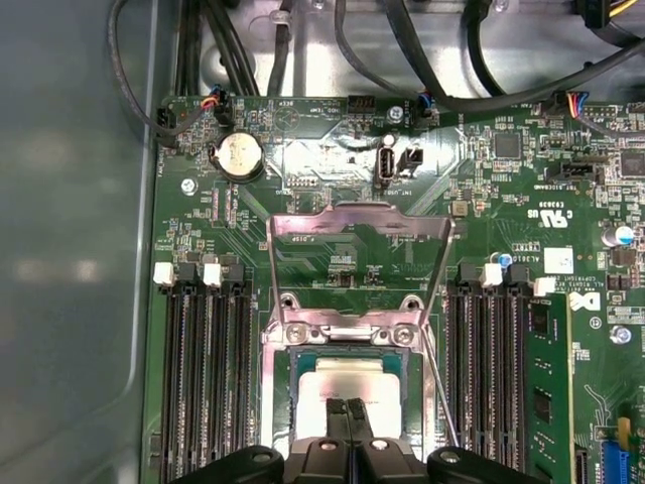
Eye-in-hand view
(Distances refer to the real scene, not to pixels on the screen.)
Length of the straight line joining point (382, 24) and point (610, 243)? 15.2 cm
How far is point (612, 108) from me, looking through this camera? 18.5 cm
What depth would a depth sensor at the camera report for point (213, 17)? 20.0 cm
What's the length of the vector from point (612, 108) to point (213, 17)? 19.8 cm
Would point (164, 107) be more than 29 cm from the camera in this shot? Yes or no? no
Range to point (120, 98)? 15.8 cm
